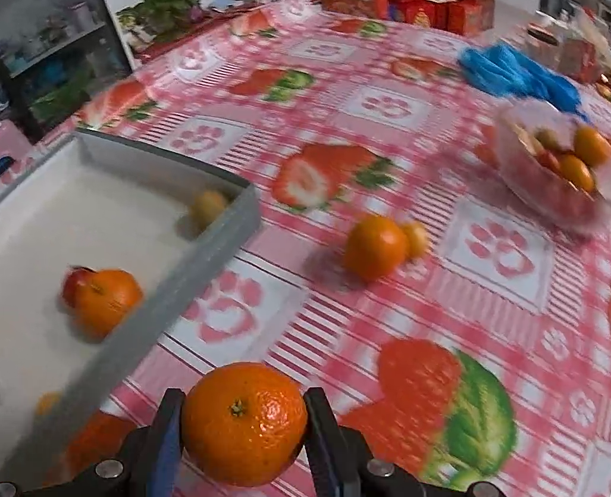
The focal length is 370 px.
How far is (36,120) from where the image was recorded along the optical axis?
1.06 meters

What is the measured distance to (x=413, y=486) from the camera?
6.6cm

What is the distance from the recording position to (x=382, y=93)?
339 mm

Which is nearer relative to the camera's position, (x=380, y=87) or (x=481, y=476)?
(x=481, y=476)

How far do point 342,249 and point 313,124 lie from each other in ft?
0.46

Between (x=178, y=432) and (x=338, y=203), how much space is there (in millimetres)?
177

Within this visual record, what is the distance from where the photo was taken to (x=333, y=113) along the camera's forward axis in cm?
31.2

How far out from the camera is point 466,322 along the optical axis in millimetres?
177

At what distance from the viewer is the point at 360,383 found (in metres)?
0.16

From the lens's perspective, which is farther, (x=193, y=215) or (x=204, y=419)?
(x=193, y=215)

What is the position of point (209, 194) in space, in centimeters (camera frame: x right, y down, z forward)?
(-5.6, -3.3, 21.1)

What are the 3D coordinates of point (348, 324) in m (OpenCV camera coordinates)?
(0.022, 0.037, 0.181)

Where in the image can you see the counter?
[519,376]

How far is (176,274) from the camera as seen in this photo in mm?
167

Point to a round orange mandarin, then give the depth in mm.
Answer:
(244, 422), 86 mm

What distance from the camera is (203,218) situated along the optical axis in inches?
8.25

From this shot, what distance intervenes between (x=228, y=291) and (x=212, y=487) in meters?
0.10

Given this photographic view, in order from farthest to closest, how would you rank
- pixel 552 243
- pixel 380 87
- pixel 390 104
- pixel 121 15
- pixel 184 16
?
1. pixel 184 16
2. pixel 121 15
3. pixel 380 87
4. pixel 390 104
5. pixel 552 243

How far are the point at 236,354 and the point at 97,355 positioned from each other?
6.7 centimetres
